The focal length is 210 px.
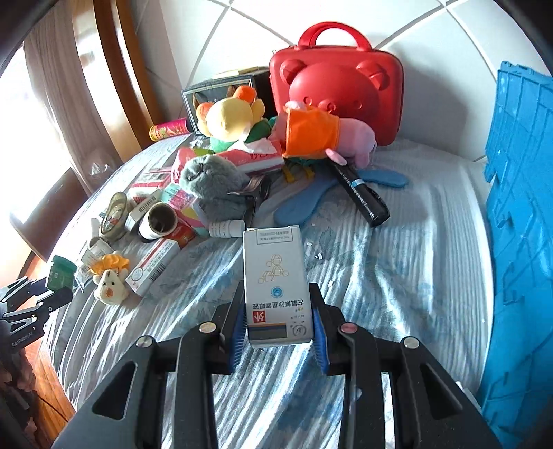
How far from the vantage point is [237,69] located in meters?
0.47

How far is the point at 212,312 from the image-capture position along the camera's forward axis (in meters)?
0.24

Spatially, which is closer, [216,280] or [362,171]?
[216,280]

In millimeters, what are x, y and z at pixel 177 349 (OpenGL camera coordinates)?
(-37, -44, -66)

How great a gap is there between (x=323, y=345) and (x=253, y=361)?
16.7 cm

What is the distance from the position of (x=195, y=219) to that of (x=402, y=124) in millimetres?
566

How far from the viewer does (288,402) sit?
162mm

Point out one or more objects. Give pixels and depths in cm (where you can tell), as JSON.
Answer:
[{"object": "small duck toy", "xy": [109, 280], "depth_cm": 24.8}, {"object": "blue plastic crate", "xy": [518, 207]}, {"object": "red bear-shaped case", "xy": [339, 86], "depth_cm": 32.8}, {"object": "grey plush", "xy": [211, 187], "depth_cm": 27.1}, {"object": "black tube", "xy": [363, 193], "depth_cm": 28.9}, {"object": "white medicine box", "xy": [275, 269], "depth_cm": 9.9}]

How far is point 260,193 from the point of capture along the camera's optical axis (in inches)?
13.13

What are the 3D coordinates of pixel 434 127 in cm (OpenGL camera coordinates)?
(43.5, 29.0, -40.6)

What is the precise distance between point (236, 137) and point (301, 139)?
104 mm

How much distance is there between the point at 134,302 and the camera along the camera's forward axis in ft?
0.85

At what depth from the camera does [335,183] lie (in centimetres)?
35.3

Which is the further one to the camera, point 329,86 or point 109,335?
point 329,86

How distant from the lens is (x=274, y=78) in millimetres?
380

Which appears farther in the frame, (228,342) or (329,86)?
(329,86)

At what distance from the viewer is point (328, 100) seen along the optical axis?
35.7 cm

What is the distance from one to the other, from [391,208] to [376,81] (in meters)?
0.25
